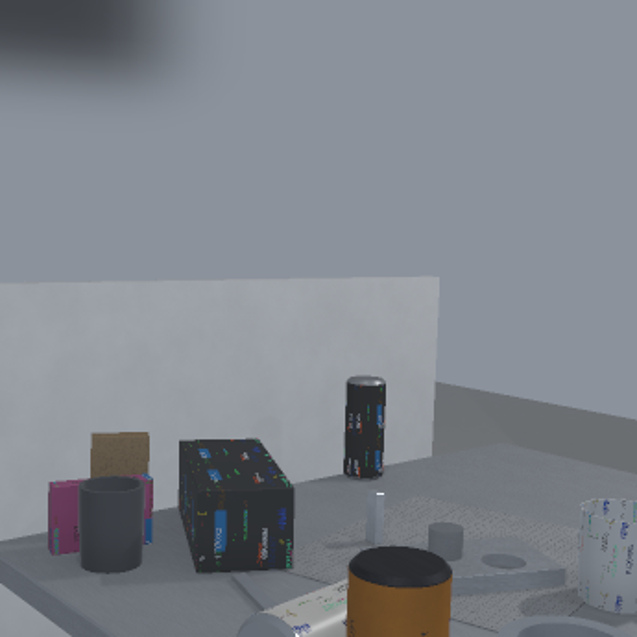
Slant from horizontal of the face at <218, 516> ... 90°
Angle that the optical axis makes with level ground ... 5°
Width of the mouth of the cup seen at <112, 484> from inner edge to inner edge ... 56 millimeters
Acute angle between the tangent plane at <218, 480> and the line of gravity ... 89°
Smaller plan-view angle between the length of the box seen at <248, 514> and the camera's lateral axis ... 77°
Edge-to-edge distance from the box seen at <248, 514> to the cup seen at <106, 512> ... 47 millimeters
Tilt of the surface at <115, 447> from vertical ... 1°
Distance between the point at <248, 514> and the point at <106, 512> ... 134 millimeters
